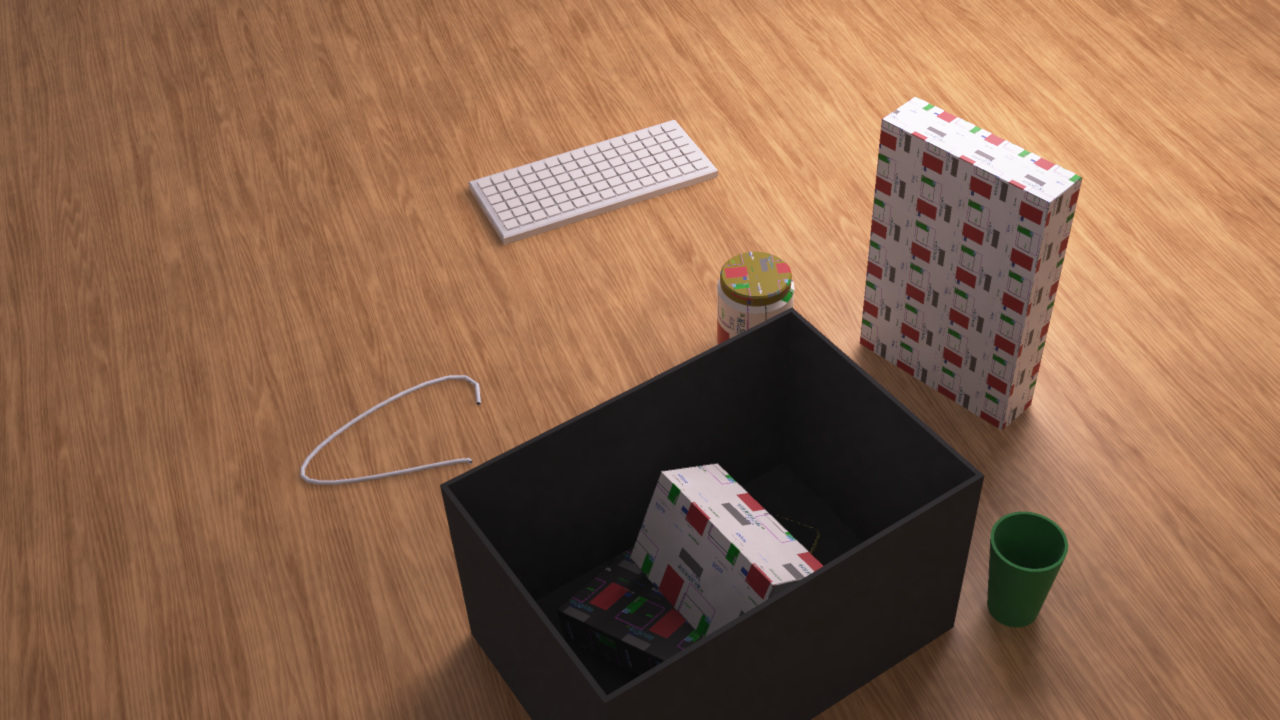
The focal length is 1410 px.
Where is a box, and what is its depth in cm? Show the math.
Pixel: (964, 258)
Endpoints: (869, 243), (1057, 286)
Size in the image = sqrt((1057 - 869)^2 + (286 - 243)^2) = 193 px
Real size: about 20.6 cm
Distance from the camera = focal length * real size / size in the image = 1410 * 20.6 / 193 = 150.5 cm
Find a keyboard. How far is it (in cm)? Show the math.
Pixel: (590, 181)
Endpoints: (485, 213), (698, 149)
Size in the image = sqrt((698 - 485)^2 + (213 - 149)^2) = 222 px
Real size: about 29.9 cm
Distance from the camera = focal length * real size / size in the image = 1410 * 29.9 / 222 = 189.9 cm
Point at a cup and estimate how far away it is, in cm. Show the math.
Pixel: (1025, 549)
Endpoints: (1024, 626), (1030, 512)
Size in the image = sqrt((1030 - 1024)^2 + (626 - 512)^2) = 114 px
Real size: about 11.0 cm
Distance from the camera = focal length * real size / size in the image = 1410 * 11.0 / 114 = 136.1 cm
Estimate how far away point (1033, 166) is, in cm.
133.4
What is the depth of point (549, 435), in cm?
123.6
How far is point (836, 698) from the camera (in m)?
1.277
